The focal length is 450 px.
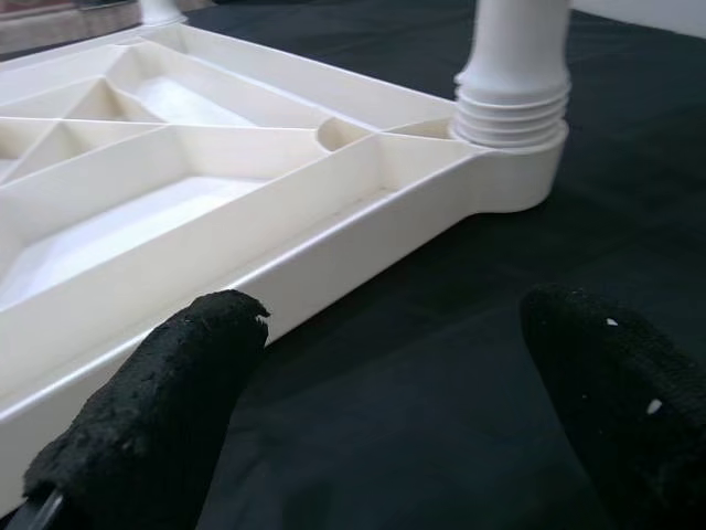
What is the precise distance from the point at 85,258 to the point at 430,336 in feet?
0.63

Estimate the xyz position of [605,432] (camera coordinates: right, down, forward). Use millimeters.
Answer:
(40, 26, 73)

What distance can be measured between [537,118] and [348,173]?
0.10 metres

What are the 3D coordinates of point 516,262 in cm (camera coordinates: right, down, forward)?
(7.2, -0.2, 20.6)

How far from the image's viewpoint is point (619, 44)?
16.30 inches

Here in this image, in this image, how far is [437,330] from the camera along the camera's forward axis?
180 mm

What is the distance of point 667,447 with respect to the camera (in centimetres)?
6.1

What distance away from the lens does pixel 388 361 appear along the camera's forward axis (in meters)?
0.17

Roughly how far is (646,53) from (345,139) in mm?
306

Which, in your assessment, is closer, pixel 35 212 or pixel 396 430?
pixel 396 430

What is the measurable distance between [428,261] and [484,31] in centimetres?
10.1

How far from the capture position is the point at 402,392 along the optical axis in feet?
0.53

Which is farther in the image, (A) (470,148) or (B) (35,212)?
(B) (35,212)

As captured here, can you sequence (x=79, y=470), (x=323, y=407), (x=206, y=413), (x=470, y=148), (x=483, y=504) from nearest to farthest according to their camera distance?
(x=79, y=470) < (x=206, y=413) < (x=483, y=504) < (x=323, y=407) < (x=470, y=148)

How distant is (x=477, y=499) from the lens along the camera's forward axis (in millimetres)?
130

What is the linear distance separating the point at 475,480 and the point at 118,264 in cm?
15.4

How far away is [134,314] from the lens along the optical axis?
190 mm

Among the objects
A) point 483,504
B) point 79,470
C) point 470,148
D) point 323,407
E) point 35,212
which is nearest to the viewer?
point 79,470

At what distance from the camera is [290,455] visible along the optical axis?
0.484ft

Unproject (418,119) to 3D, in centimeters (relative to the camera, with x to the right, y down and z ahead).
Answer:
(3.5, -8.7, 26.6)

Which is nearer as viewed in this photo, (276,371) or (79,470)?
(79,470)

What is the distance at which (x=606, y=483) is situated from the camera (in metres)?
0.07
